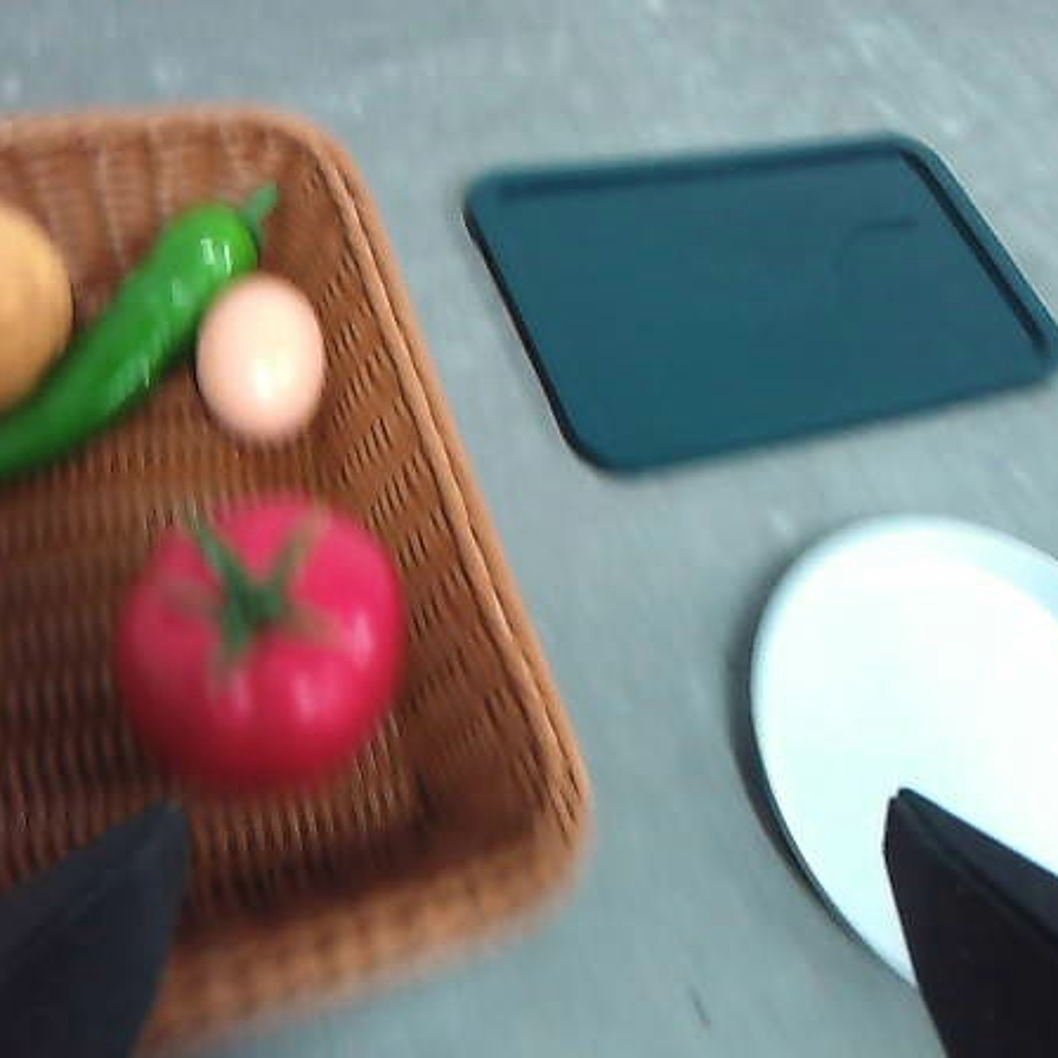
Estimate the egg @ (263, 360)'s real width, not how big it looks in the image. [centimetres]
Approximately 4.2cm.
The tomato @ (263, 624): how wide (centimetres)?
I'd put it at 7.7cm.
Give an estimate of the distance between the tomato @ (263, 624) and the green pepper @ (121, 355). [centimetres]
Roughly 13.6cm.
